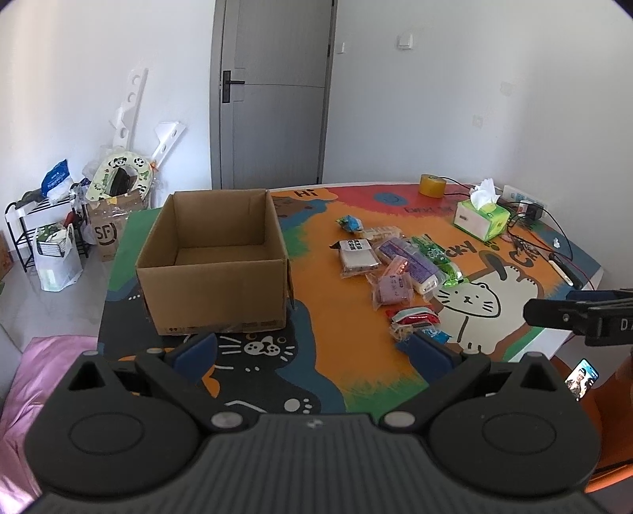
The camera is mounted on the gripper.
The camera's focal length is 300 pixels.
[request] What's the camera depth reading for the green tissue box near (481, 218) in inches? No need to be exact.
[reply] approximately 23 inches
[request] what depth is the point at (402, 152) at
I need it in inches. No need to be exact.
[reply] approximately 56 inches
[request] I'd like the distance from the camera to the colourful table mat near (340, 368). I need it in inches. No need to be exact.
[reply] approximately 12 inches
[request] Tell me: the tape roll near (433, 185) or the grey door near (273, 91), which is nearer the camera?
[reply] the tape roll
[request] how far is the colourful table mat near (340, 368) from the grey door near (273, 91) in real life
I need it in inches. No need to be exact.
[reply] approximately 80 inches
